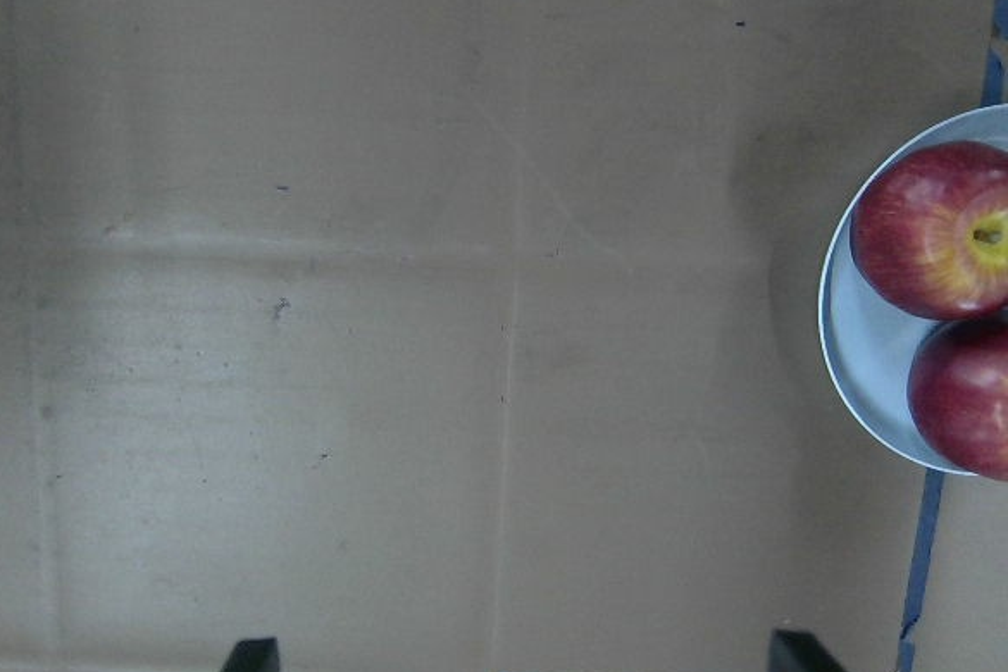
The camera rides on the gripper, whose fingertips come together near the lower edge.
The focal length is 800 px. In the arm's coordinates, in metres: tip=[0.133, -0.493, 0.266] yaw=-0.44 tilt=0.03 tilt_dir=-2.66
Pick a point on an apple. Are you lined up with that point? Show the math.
Apple: at (929, 219)
Where the gripper would land: (495, 415)
Gap right in the image ≈ 0.184 m
Gap up in the image ≈ 0.095 m
Image right, in the arm's axes = (cos(yaw), sin(yaw)) = (cos(-0.44), sin(-0.44)) = (0.905, -0.426)
Image up, in the arm's axes = (-sin(yaw), cos(yaw)) = (0.426, 0.905)
Move = gap right × image right + gap up × image up = 0.184 × (0.905, -0.426) + 0.095 × (0.426, 0.905) = (0.207, 0.008) m
New position = tip + move = (0.133, -0.493) + (0.207, 0.008) = (0.340, -0.485) m
Length of the move = √(0.207² + 0.008²) = 0.207 m
Lined up (within 0.02 m)? 0.207 ≥ 0.02, so no
